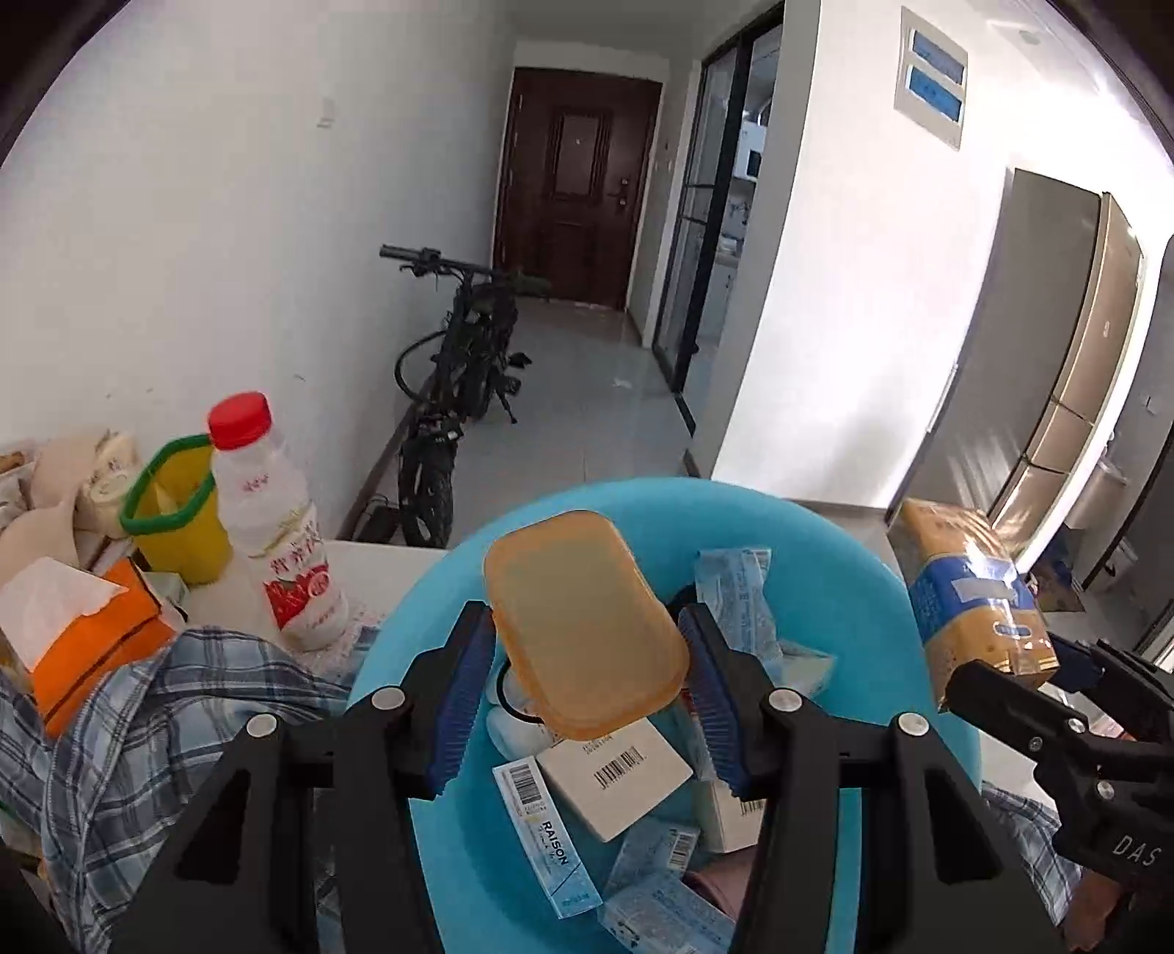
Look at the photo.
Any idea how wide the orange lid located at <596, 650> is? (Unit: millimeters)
40 millimetres
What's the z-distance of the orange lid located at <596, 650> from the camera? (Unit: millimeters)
106 millimetres
